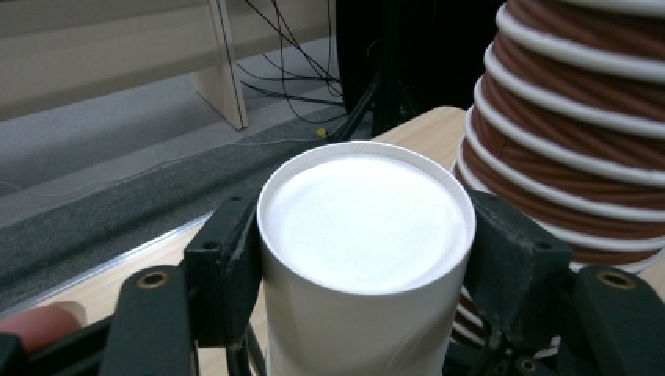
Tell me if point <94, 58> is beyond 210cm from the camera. no
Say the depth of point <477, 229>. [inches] 3.4in
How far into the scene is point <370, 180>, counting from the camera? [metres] 0.095m
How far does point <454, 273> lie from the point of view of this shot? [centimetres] 7.6cm
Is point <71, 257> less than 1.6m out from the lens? yes
